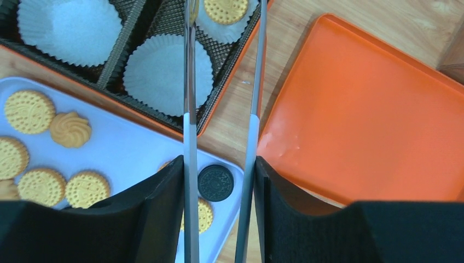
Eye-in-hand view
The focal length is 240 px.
1. Pushing it toward the image centre, which direction does the orange tray at x=361, y=139 go: left or right?
(a) left (b) right
a
2. Does a push to the left in the image carry the round black cookie at x=215, y=177 away from or toward the golden cookie at x=29, y=108?
(a) away from (b) toward
b
3. If the picture were flipped upside down, would the golden cookie at x=29, y=108 be below the round black cookie at x=215, y=177?
(a) yes (b) no
a
4. If you nudge a selection box from the round black cookie at x=215, y=177 to the golden cookie at x=29, y=108 on this image using arrow keys, do you press left or right?
(a) right (b) left
b
